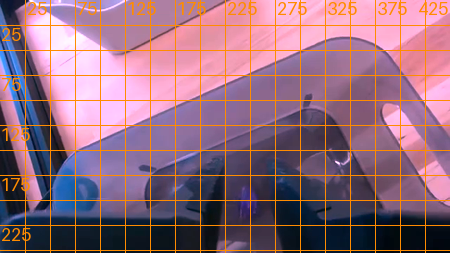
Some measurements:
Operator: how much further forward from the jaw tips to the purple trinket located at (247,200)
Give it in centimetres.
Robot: 5.4
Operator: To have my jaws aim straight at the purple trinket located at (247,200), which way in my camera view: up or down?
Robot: down
